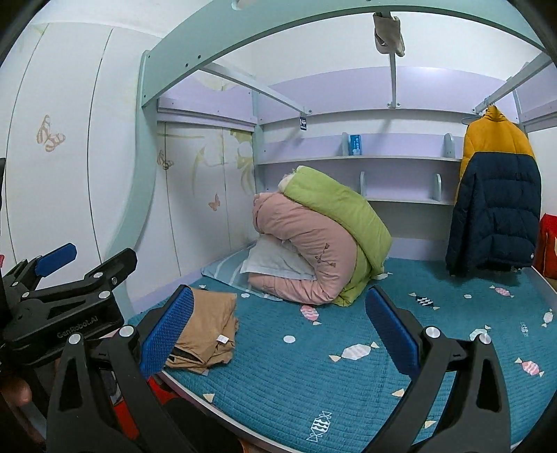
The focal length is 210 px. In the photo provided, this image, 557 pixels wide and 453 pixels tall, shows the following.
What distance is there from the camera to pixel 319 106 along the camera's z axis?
1.185 metres

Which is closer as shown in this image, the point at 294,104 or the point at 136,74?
the point at 136,74

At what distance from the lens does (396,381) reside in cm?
43.3

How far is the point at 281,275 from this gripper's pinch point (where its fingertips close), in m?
0.824

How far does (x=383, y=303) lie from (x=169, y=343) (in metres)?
0.102

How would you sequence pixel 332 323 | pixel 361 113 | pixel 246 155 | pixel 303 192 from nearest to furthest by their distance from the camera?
pixel 332 323
pixel 303 192
pixel 361 113
pixel 246 155

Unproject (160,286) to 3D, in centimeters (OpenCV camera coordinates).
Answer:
(-57.2, 28.1, 91.4)

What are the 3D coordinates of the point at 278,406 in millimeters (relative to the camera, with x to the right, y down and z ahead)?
(1, 458, 420)

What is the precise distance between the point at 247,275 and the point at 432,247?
110.4 cm

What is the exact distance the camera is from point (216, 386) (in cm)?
48.2

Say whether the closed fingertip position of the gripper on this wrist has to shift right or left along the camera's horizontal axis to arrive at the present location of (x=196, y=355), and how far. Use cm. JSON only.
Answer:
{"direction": "left", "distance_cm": 22.5}

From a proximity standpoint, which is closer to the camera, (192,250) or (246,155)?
(192,250)

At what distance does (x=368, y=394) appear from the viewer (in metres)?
0.417

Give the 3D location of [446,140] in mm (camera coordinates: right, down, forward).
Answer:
(918, -482, 838)

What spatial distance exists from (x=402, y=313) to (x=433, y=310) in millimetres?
897

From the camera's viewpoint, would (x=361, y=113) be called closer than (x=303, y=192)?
No

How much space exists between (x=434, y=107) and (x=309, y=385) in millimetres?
1425

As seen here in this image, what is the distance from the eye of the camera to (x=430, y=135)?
92.6 cm

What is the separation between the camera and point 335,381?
0.489 meters

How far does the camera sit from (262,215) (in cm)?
100.3

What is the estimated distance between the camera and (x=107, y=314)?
86 mm

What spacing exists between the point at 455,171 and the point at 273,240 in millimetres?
1085

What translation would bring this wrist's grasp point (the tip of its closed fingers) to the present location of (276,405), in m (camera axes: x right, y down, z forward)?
(-0.007, 0.422, 0.295)

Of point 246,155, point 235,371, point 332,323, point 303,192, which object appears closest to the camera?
point 235,371

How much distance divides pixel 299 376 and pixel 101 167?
1.020 m

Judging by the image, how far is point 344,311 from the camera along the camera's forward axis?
2.679 ft

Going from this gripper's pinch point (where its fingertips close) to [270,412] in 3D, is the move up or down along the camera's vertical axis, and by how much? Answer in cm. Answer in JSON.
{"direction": "down", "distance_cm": 42.8}
